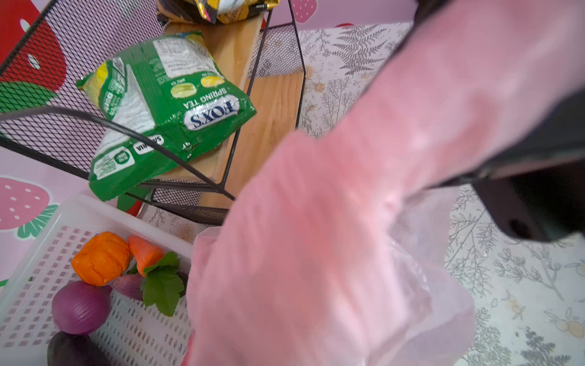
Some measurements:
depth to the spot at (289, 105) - 37.6 centimeters
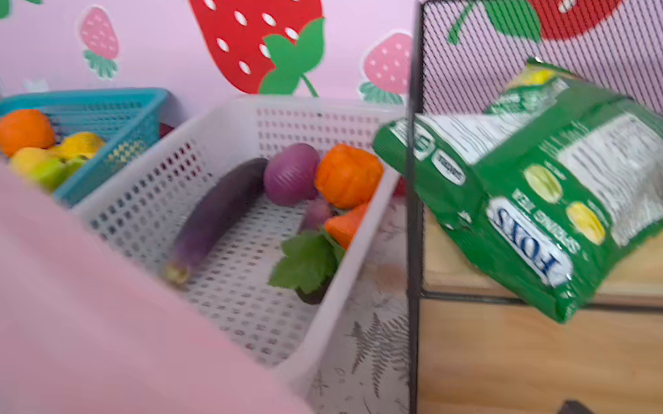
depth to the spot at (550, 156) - 19.7 centimeters
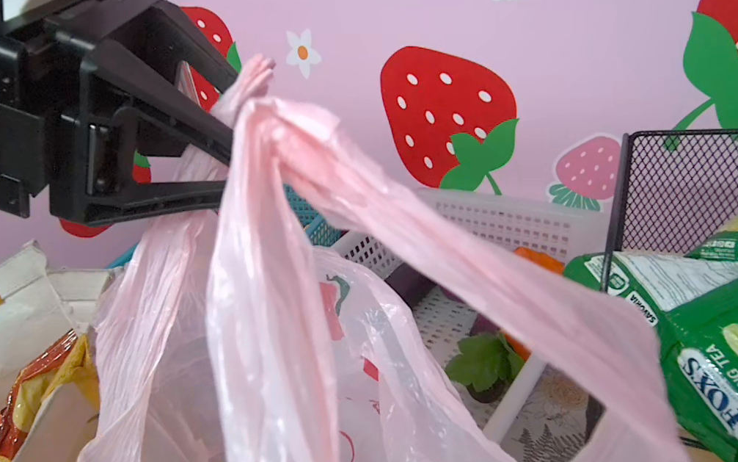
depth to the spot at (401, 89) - 64.9 centimeters
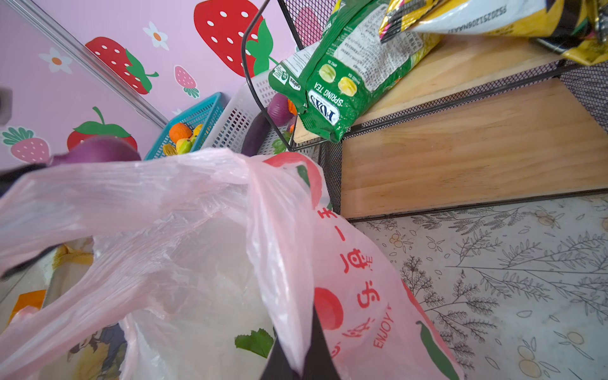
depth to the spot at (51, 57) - 59.1 centimeters
